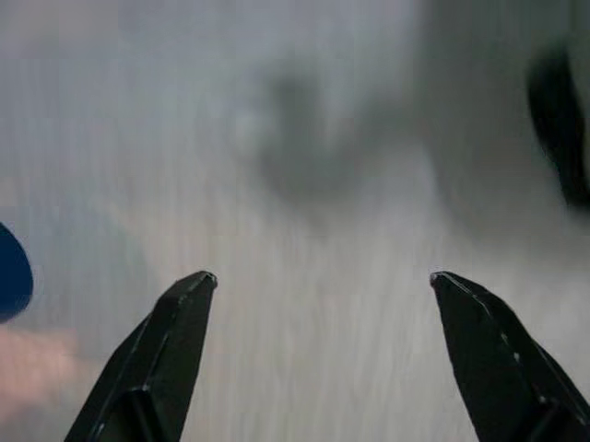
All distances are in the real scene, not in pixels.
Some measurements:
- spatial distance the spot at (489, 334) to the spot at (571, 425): 2 centimetres
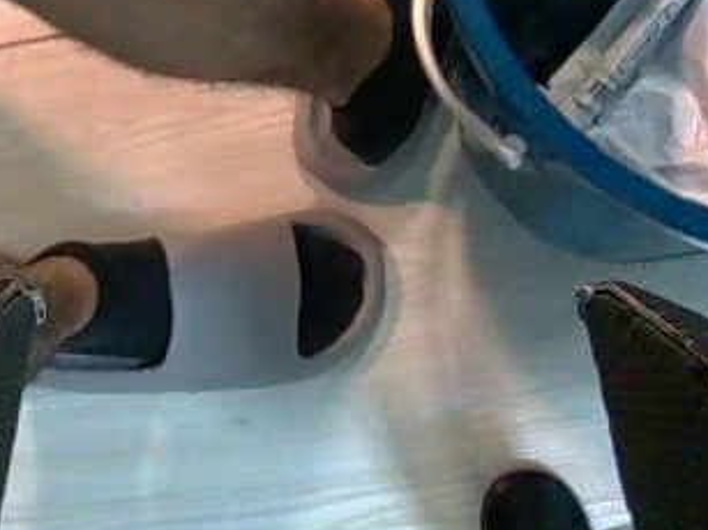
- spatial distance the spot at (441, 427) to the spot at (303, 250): 15 centimetres
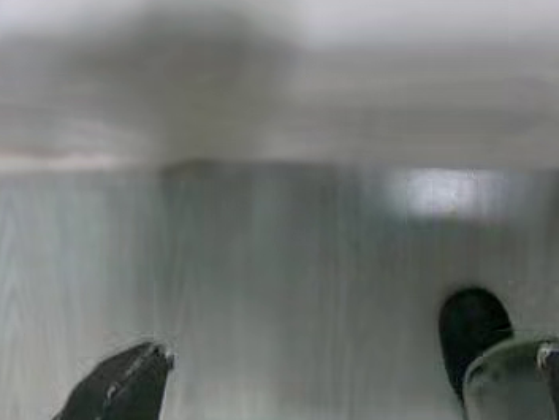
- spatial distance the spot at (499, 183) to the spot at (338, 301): 20 centimetres
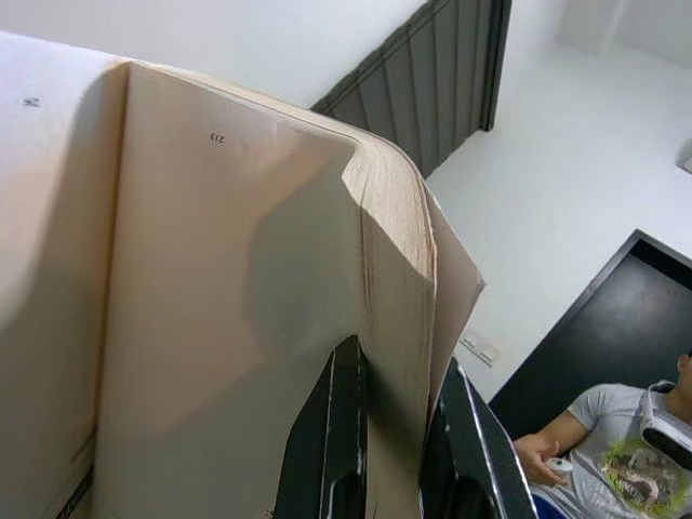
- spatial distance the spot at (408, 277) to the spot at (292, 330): 5 centimetres
